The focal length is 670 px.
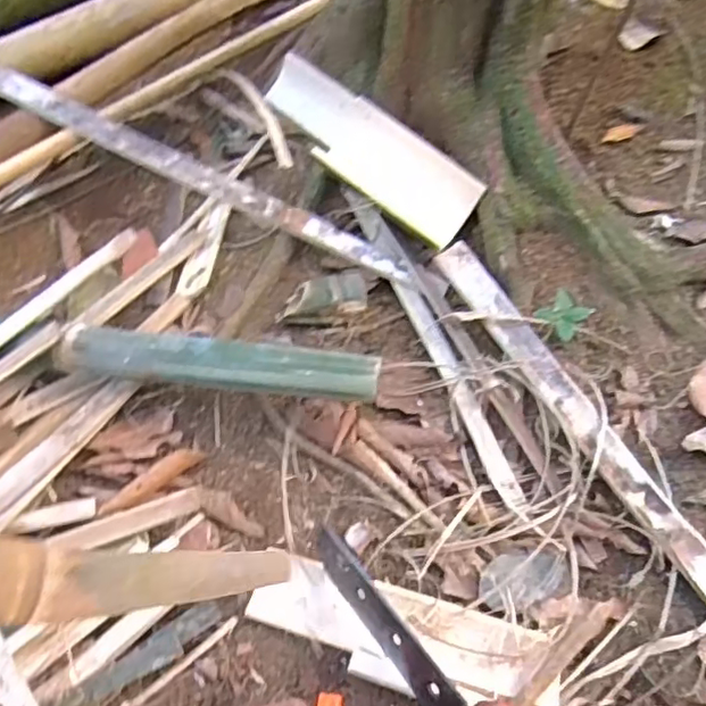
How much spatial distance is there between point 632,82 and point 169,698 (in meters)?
1.093

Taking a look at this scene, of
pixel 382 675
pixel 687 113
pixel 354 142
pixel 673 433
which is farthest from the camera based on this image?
pixel 687 113

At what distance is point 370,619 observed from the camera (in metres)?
0.638

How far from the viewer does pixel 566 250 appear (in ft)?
2.824

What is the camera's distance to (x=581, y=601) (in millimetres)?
686

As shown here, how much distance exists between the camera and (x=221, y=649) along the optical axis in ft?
2.131

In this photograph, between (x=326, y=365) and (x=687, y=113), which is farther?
(x=687, y=113)

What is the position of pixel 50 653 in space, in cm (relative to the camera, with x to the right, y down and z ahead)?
(-29.1, 28.8, 62.7)

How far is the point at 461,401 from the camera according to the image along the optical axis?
0.778 metres

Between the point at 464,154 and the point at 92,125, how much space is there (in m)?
0.468

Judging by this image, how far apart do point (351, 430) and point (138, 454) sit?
0.776ft

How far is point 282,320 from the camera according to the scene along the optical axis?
0.818 m

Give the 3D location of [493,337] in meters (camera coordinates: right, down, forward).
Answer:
(0.170, -0.019, 0.816)

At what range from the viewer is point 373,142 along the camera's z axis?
885 mm

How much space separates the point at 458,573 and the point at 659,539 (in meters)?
0.219

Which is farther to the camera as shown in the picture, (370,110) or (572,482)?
(370,110)

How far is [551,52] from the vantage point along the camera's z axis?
1.133 metres

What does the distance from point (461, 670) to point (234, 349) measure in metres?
0.392

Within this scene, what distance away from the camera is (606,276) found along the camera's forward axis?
2.838ft

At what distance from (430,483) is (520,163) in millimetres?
419

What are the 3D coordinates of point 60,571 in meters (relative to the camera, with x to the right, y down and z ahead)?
(-0.122, 0.091, 0.273)

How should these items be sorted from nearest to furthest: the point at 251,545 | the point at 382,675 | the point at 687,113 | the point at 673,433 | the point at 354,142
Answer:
the point at 382,675 → the point at 251,545 → the point at 673,433 → the point at 354,142 → the point at 687,113

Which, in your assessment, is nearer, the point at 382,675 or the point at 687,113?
the point at 382,675
